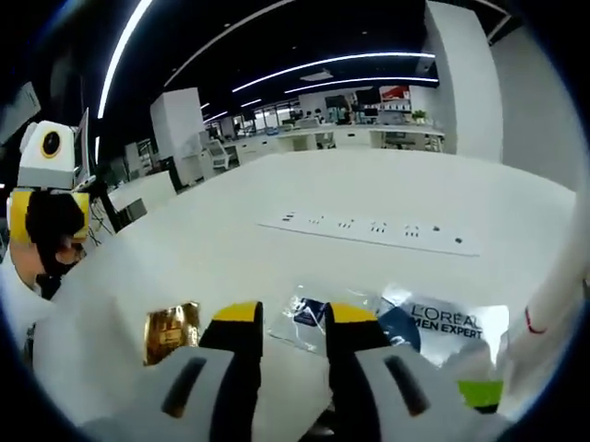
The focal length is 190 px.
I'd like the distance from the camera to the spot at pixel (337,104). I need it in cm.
About 417.2 centimetres
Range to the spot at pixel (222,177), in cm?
About 63.0 centimetres
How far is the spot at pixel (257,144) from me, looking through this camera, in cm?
About 251.0 centimetres
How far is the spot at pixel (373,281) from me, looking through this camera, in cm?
About 14.8 centimetres
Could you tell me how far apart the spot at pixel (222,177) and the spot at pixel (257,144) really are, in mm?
About 2094 millimetres
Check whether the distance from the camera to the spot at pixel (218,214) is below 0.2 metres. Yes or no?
No
